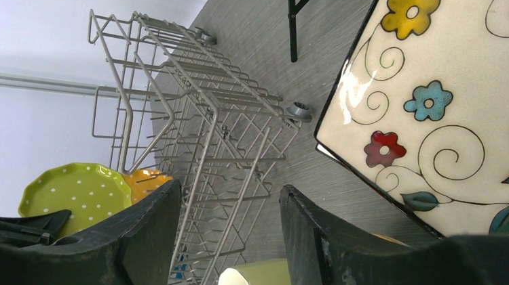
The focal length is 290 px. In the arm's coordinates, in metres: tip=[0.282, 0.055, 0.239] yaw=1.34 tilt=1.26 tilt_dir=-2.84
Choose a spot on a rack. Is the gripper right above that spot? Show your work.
Rack: pixel (216, 120)
Where the gripper would land: (423, 183)
Offset right in the picture ≈ -0.126 m
Offset up in the picture ≈ 0.061 m
Picture right, in the arm's axes = (cos(yaw), sin(yaw)) = (cos(1.34), sin(1.34)) = (0.229, 0.973)
Picture up, in the arm's axes = (-sin(yaw), cos(yaw)) = (-0.973, 0.229)
Move = offset right * picture right + offset up * picture up = -0.126 * (0.229, 0.973) + 0.061 * (-0.973, 0.229) = (-0.088, -0.109) m
Target = tip + move = (0.282, 0.055) + (-0.088, -0.109) = (0.194, -0.054) m
Length of the move = sqrt((-0.088)^2 + (-0.109)^2) = 0.140 m
Lined up (within 0.02 m)? 0.140 >= 0.02, so no
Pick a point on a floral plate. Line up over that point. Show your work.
Floral plate: pixel (418, 128)
Where the gripper would land: (423, 183)
Offset right in the picture ≈ -0.003 m
Offset up in the picture ≈ 0.049 m
Picture right, in the arm's axes = (cos(yaw), sin(yaw)) = (cos(1.34), sin(1.34)) = (0.229, 0.973)
Picture up, in the arm's axes = (-sin(yaw), cos(yaw)) = (-0.973, 0.229)
Move = offset right * picture right + offset up * picture up = -0.003 * (0.229, 0.973) + 0.049 * (-0.973, 0.229) = (-0.048, 0.008) m
Target = tip + move = (0.282, 0.055) + (-0.048, 0.008) = (0.234, 0.063) m
Length of the move = sqrt((-0.048)^2 + 0.008^2) = 0.049 m
Lined up before the move (within 0.02 m)? 0.049 >= 0.02, so no
